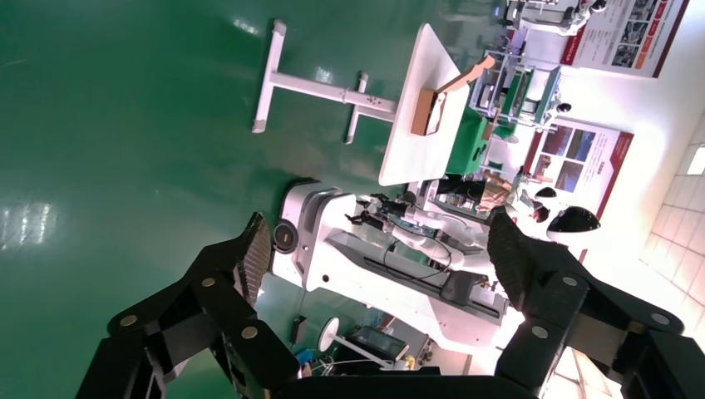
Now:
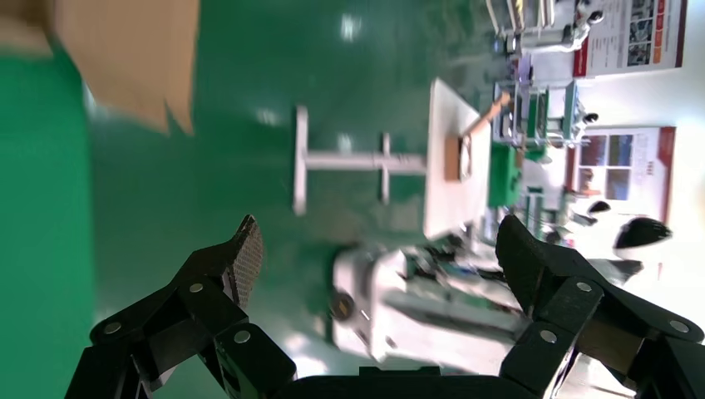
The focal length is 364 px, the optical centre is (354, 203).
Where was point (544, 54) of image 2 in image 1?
[540, 32]
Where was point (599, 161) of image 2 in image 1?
[559, 151]
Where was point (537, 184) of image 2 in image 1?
[498, 160]
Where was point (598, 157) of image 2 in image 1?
[559, 147]
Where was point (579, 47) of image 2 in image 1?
[574, 34]
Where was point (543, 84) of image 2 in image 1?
[530, 63]
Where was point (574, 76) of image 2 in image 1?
[560, 62]
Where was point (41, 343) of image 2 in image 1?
out of view
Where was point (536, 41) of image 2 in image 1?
[536, 17]
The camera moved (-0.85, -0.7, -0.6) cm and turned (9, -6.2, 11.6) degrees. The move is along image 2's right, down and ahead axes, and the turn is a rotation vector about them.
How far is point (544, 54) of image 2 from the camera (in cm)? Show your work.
Match in image 1: (540, 32)
Lens distortion: small
Without the rotation = (540, 32) rotated by (-9, 6.2, -11.6) degrees = (544, 53)
Parallax in y = 53 − 54 = -1 px, too small to triangulate
Depth by eye ≈ 411.8 cm
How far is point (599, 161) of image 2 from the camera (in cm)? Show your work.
Match in image 1: (559, 151)
Lens distortion: small
Without the rotation = (559, 151) rotated by (-9, 6.2, -11.6) degrees = (600, 161)
Parallax in x = 600 − 599 = 1 px, too small to triangulate
Depth by eye ≈ 407.8 cm
